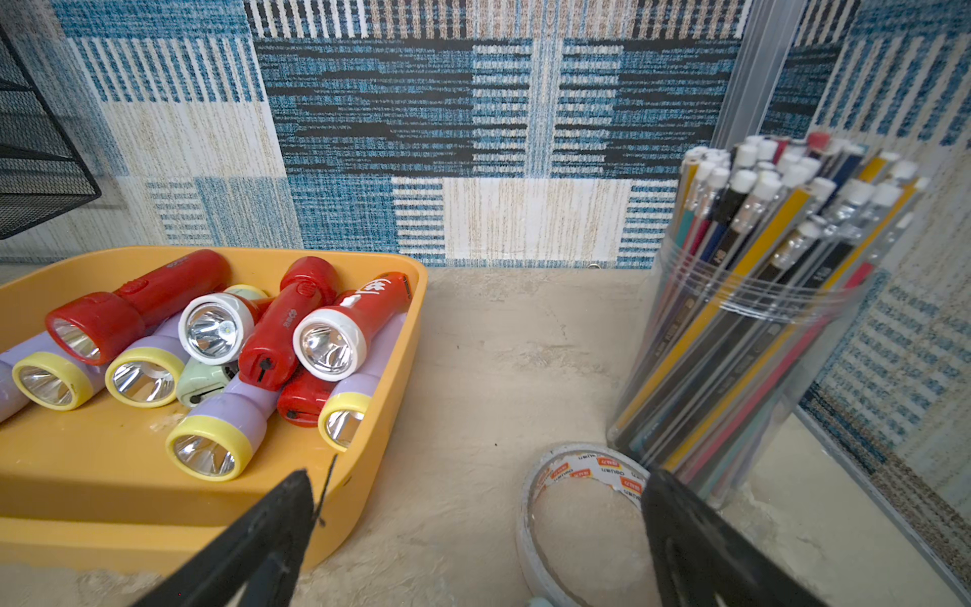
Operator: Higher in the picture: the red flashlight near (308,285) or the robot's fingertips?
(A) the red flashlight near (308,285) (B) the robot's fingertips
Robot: A
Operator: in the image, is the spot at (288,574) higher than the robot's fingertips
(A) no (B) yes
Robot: A
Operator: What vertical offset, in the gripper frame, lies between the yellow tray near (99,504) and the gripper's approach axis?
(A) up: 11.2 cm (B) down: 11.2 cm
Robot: B
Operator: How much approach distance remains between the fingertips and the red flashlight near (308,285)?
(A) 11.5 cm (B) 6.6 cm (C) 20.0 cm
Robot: C
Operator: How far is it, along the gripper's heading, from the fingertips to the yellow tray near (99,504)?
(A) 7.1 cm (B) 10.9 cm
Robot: A
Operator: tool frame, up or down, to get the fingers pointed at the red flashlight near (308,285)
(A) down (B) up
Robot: A
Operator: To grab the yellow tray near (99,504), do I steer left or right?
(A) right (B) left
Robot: B
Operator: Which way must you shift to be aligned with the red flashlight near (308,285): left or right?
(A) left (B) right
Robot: A
